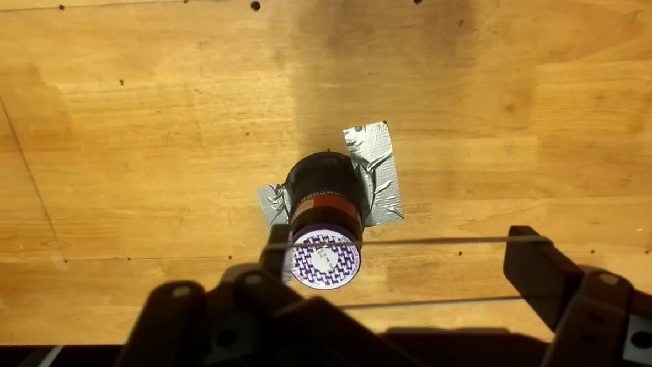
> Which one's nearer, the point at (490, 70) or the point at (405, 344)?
The point at (405, 344).
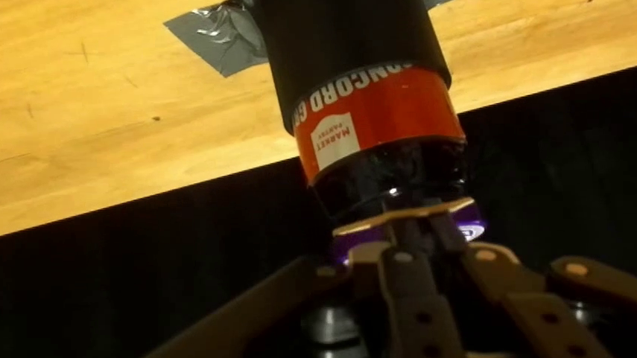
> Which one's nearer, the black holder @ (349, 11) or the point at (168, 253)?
The black holder @ (349, 11).
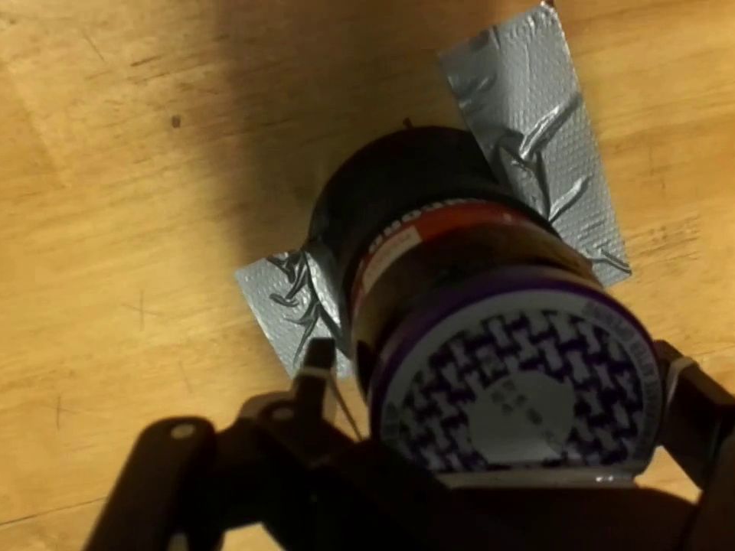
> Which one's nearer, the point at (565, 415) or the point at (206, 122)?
The point at (565, 415).
